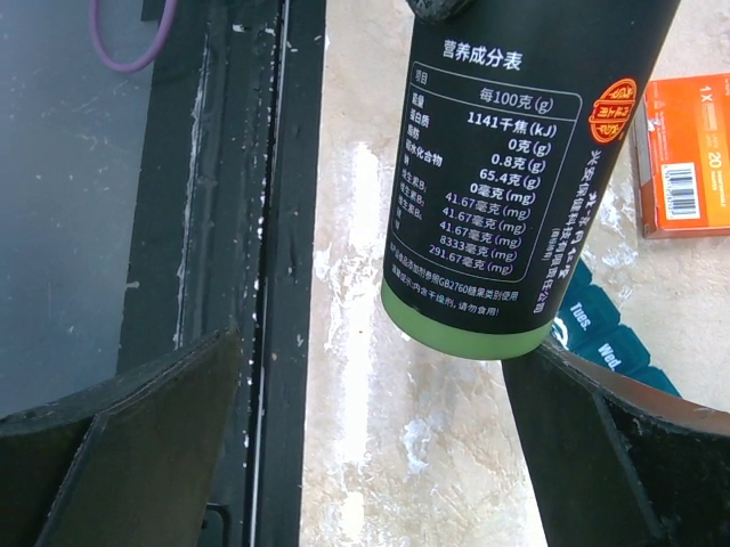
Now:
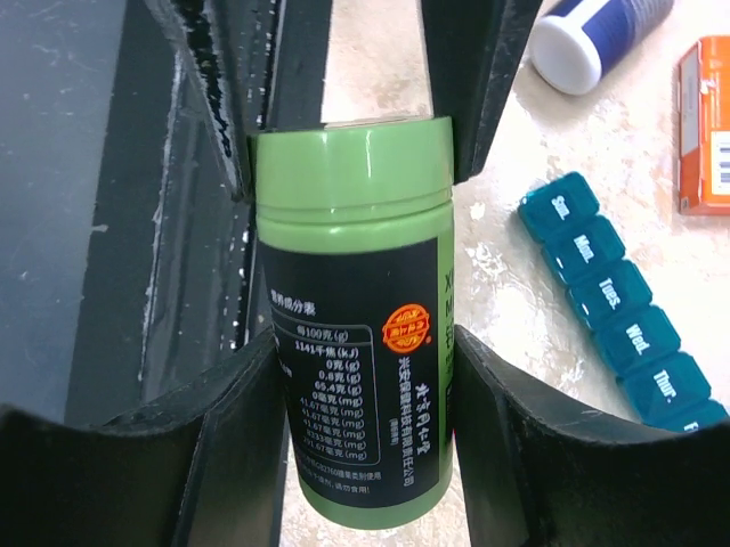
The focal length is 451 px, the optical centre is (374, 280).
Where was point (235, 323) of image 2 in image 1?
[251, 361]
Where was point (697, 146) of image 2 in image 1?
[650, 178]
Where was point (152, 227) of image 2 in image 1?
[176, 281]
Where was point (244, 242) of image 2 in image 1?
[256, 289]
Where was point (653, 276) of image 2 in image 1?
[624, 297]
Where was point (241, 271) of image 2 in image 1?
[254, 316]
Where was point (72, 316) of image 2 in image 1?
[111, 363]
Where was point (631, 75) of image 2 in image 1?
hidden
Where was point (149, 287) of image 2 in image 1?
[176, 334]
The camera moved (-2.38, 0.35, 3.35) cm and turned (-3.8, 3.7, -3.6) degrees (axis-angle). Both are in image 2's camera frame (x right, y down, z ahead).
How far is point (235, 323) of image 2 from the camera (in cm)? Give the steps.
Match in image 1: (251, 361)
Lens distortion: small
Corrected for the turn = (251, 361) rotated by (3.8, -3.7, 3.6) degrees = (216, 323)
Shift in x = 216 - 235 = -19 px
Pixels from centre = 216 - 374 = -158 px
Depth = (focal length · move right - pixels from centre · move ahead) / shift = (451 · (-2.38) - (-158) · 3.35) / (-19) = (-1073.38 - (-529.3)) / (-19) = -544.08 / (-19) = 28.6 cm
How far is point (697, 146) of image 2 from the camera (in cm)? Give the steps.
Match in image 1: (650, 178)
Lens distortion: small
Corrected for the turn = (650, 178) rotated by (3.8, -3.7, 3.6) degrees = (622, 167)
Shift in x = 622 - 697 = -75 px
Pixels from centre = 622 - 374 = 248 px
Depth = (focal length · move right - pixels from centre · move ahead) / shift = (451 · (-2.38) - 248 · 3.35) / (-75) = (-1073.38 - 830.8) / (-75) = -1904.18 / (-75) = 25.4 cm
